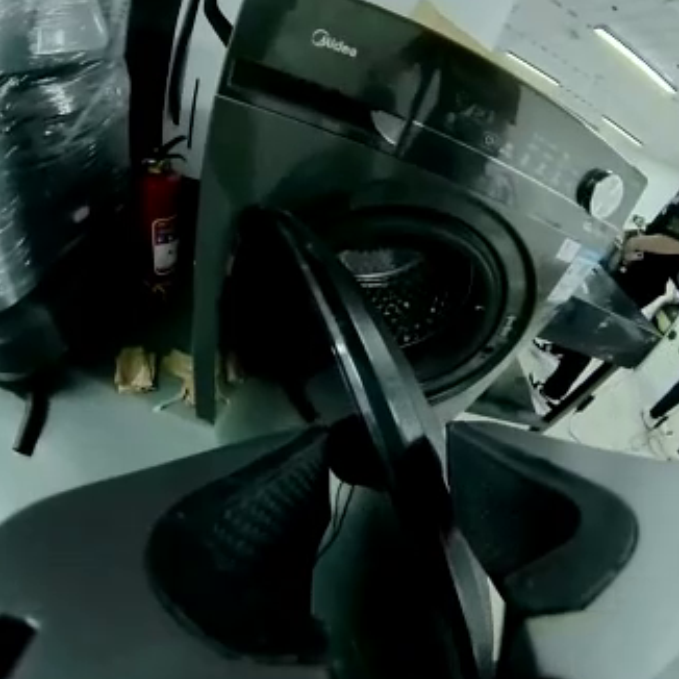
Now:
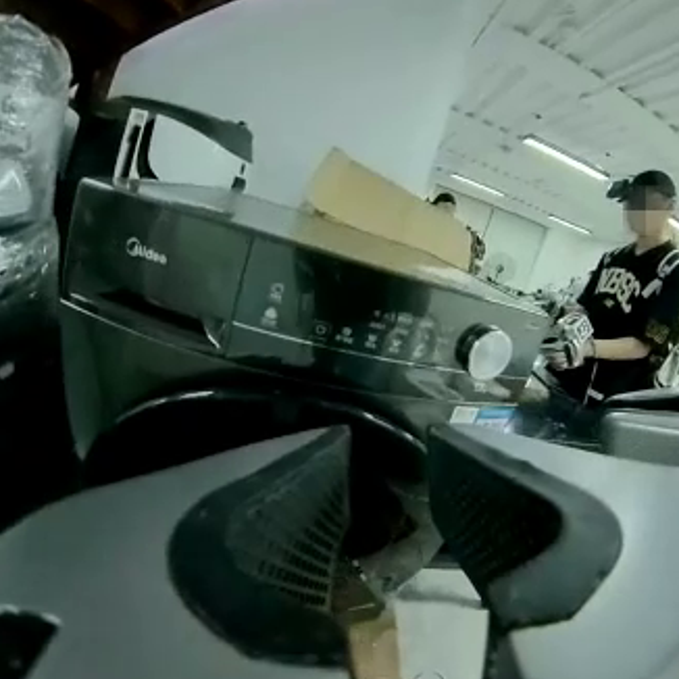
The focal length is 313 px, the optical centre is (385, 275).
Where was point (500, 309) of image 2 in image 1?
[616, 157]
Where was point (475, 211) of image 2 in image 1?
hidden
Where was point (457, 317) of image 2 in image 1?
[588, 155]
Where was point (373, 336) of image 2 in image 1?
[526, 155]
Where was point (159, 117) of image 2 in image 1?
out of view
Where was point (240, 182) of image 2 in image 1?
hidden
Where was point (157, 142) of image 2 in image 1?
out of view
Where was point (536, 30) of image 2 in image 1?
out of view
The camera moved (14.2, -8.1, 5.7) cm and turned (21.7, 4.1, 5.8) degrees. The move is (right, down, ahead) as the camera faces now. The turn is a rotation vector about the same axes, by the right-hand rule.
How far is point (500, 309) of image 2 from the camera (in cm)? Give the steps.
Same point in image 1: (616, 157)
Lens distortion: too large to triangulate
Estimated depth ≈ 35.7 cm
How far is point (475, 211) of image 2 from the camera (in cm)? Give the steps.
Same point in image 1: hidden, so can't triangulate
Estimated depth ≈ 525.7 cm
